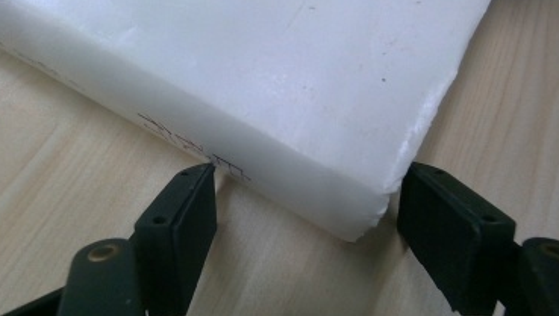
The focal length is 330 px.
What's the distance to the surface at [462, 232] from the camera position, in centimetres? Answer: 6.7 centimetres.
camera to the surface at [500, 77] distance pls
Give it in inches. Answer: 5.1 inches.
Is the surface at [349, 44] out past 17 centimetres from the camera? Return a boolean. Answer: False
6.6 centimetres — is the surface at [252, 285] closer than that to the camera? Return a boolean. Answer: False
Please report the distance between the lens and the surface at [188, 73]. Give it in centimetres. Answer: 8.1 centimetres.
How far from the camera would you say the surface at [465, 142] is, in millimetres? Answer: 119 millimetres.
